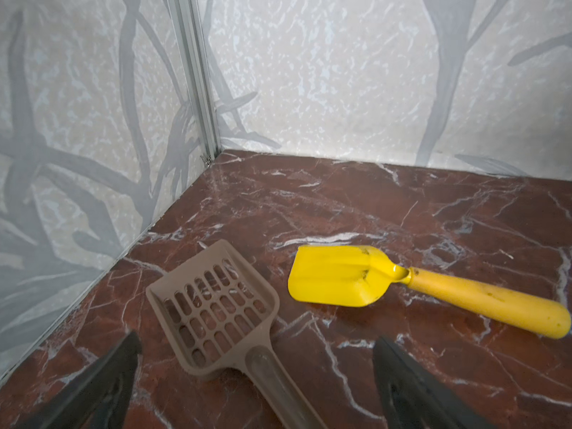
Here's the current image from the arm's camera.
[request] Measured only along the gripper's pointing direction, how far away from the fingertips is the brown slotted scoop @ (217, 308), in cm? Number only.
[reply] 10
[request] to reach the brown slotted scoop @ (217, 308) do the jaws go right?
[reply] no
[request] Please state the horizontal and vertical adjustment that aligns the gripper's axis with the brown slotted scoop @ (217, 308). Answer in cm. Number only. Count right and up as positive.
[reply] [-3, -9]
